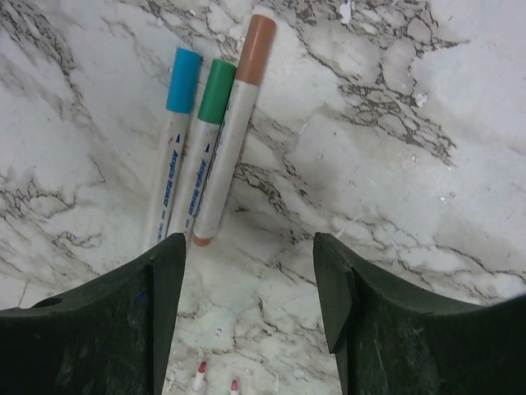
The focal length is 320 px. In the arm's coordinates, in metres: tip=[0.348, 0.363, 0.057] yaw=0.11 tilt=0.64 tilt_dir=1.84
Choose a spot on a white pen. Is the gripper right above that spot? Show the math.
White pen: at (186, 63)
Where the gripper would land: (259, 214)
Gap right in the picture ≈ -0.034 m
Gap up in the picture ≈ 0.079 m
Picture right, in the arm's axes = (cos(yaw), sin(yaw)) = (cos(0.11), sin(0.11)) = (0.994, 0.110)
Picture up, in the arm's axes = (-sin(yaw), cos(yaw)) = (-0.110, 0.994)
Move = gap right * picture right + gap up * picture up = -0.034 * (0.994, 0.110) + 0.079 * (-0.110, 0.994) = (-0.042, 0.075) m
New position = tip + move = (0.348, 0.363) + (-0.042, 0.075) = (0.306, 0.438) m
Distance to move = sqrt((-0.042)^2 + 0.075^2) = 0.086 m
Lined up (within 0.02 m)? 0.086 >= 0.02, so no
